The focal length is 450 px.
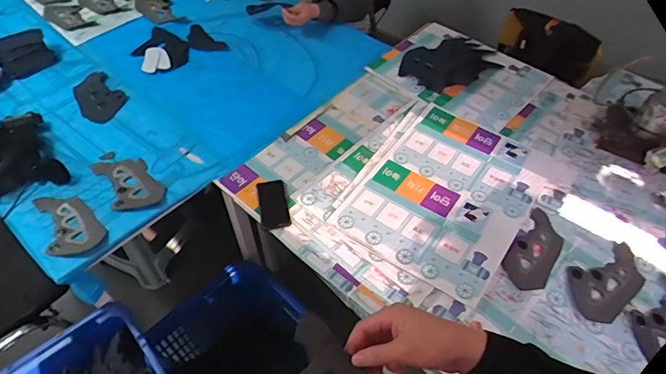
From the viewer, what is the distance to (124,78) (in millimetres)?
1474

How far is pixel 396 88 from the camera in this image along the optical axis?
1541mm

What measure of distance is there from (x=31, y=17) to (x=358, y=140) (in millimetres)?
1370

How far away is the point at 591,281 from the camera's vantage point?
1.066 metres

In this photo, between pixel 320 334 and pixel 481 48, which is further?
pixel 481 48

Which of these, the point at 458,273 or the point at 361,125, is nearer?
the point at 458,273

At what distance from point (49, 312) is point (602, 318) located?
1574 mm

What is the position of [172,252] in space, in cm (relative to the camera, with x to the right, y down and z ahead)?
(-66.0, 26.9, 186.3)

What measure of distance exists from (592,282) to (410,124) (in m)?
0.651

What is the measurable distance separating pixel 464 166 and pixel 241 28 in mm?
984

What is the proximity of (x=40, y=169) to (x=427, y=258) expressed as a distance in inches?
40.27

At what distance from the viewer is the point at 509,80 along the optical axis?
1666 mm

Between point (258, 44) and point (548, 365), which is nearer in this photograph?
point (548, 365)

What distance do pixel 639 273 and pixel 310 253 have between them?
2.619 ft

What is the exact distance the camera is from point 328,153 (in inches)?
51.92

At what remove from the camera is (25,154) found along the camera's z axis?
1262 millimetres

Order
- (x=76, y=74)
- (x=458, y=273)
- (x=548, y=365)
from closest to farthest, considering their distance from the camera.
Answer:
(x=548, y=365)
(x=458, y=273)
(x=76, y=74)

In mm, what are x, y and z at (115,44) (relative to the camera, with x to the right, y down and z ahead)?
(-789, -514, 1636)

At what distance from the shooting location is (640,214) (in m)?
1.252

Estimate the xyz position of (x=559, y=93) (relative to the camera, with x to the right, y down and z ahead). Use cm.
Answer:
(82.9, -34.0, 165.2)

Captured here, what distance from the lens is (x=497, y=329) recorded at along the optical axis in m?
0.980

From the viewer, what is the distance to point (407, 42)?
173.8 centimetres

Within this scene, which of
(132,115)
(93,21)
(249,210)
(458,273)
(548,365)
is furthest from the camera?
(93,21)
